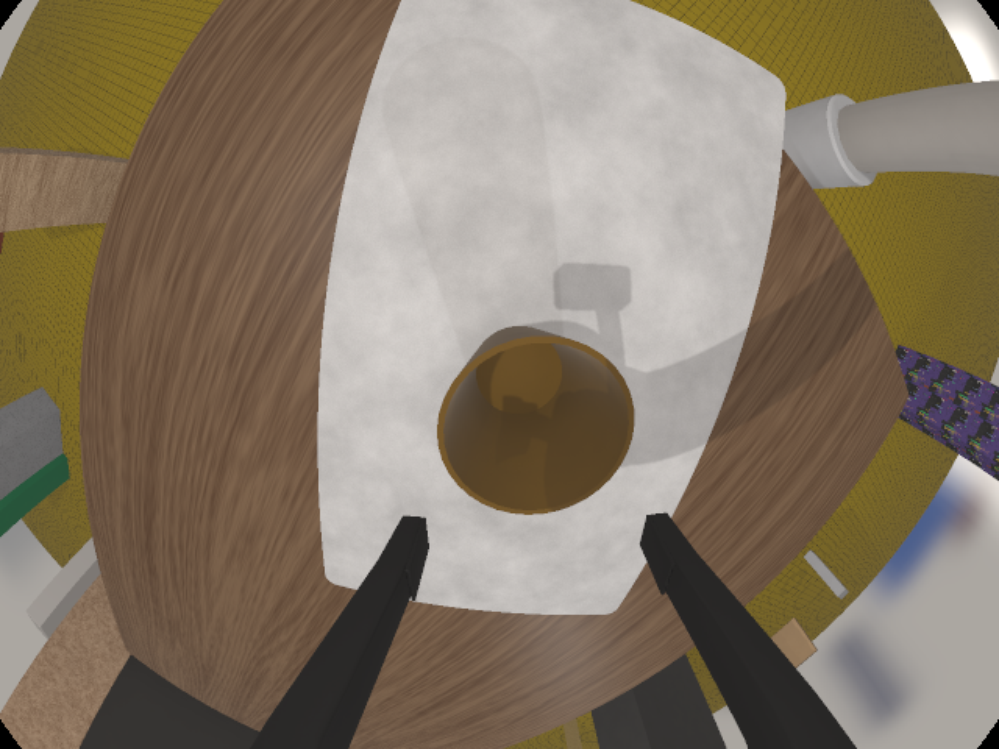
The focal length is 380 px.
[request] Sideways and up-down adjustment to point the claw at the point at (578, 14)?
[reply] Right by 41 mm and up by 274 mm
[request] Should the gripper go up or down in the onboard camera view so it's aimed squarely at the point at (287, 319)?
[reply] Up
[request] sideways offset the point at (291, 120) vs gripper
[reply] Left by 159 mm
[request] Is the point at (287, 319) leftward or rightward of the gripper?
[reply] Left
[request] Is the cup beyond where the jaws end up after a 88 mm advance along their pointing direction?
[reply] Yep
